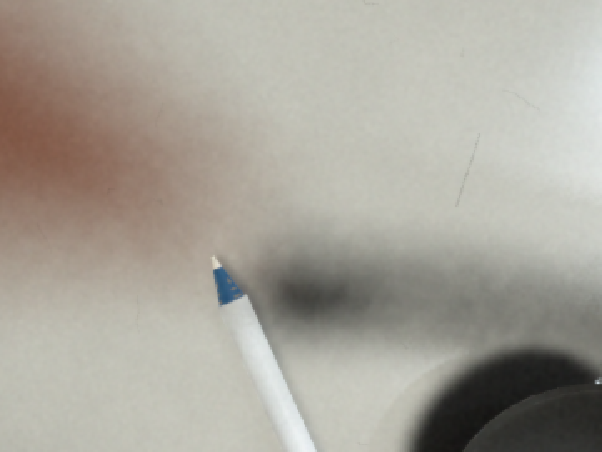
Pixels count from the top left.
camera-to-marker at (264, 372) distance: 22.4 centimetres
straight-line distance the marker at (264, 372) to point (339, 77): 13.3 centimetres
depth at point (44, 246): 23.6 centimetres
